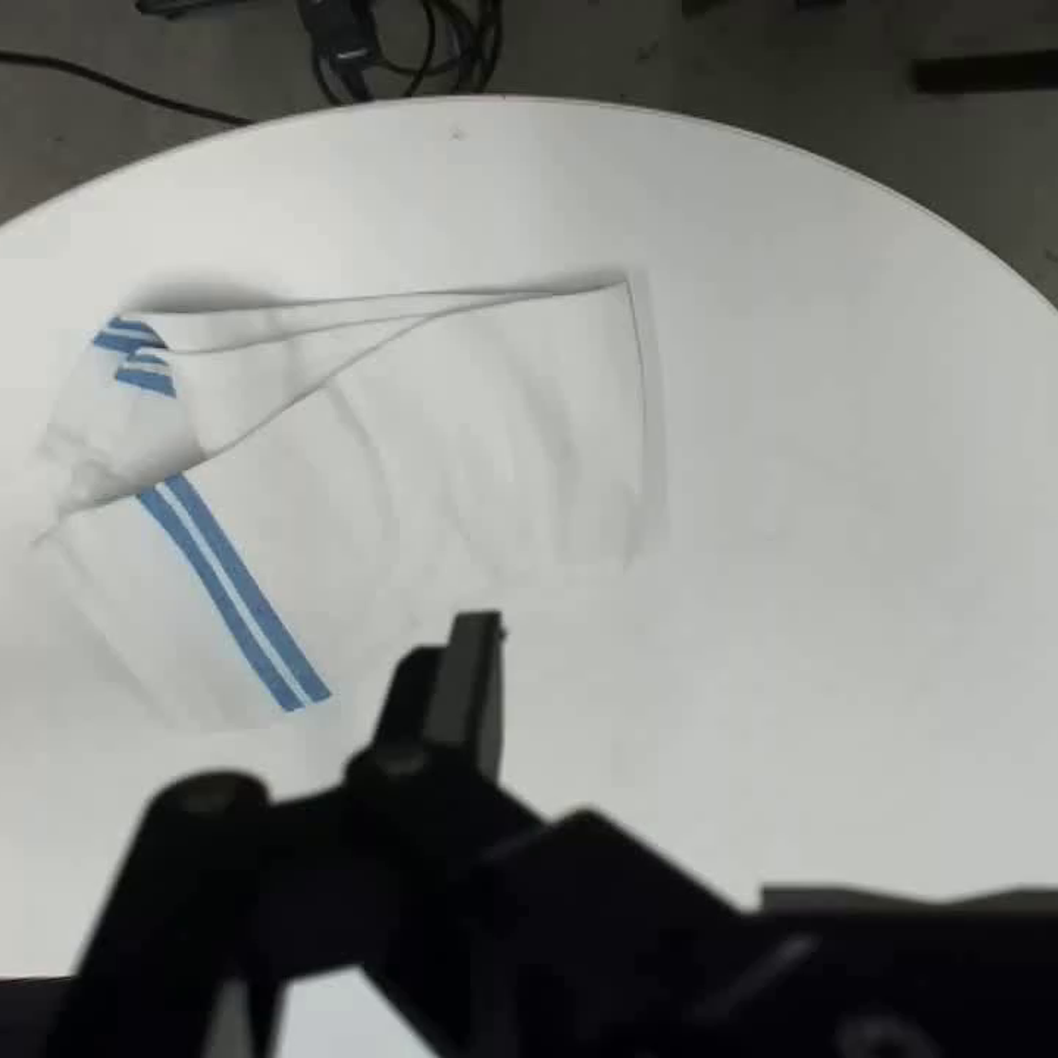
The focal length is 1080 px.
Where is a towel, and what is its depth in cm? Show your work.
Position in the image: (343, 465)
Edges: (52, 529), (647, 491)
Apparent size = √((647 - 52)² + (529 - 491)²) = 596 px
Actual size ≈ 27.7 cm
Depth = focal length × actual size / apparent size = 1080 × 27.7 / 596 = 50.2 cm
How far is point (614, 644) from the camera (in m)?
0.559
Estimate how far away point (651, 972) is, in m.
0.081
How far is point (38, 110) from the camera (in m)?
1.178
